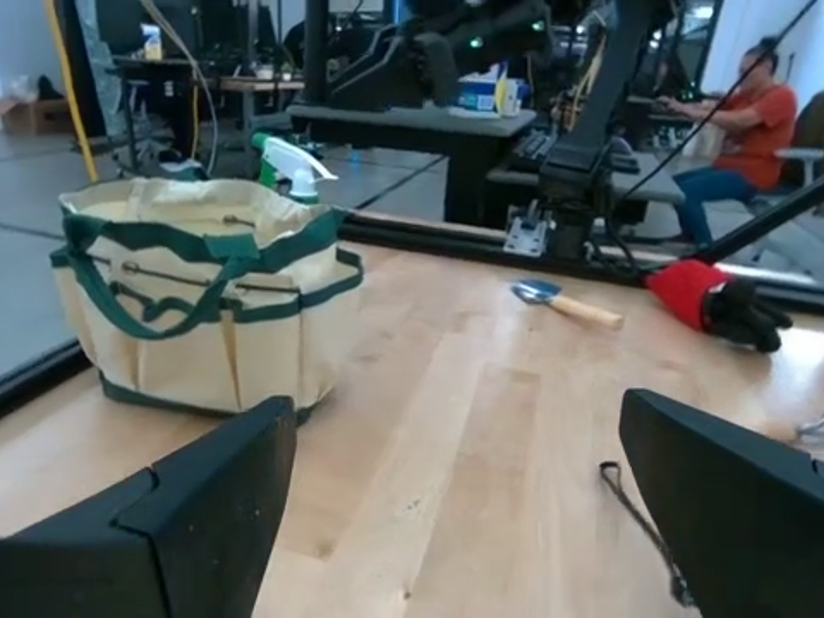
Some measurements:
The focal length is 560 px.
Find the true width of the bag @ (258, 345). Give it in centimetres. ~19.4 centimetres
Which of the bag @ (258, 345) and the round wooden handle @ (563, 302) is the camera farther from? The round wooden handle
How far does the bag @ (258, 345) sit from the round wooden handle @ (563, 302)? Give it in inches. ~15.4 inches
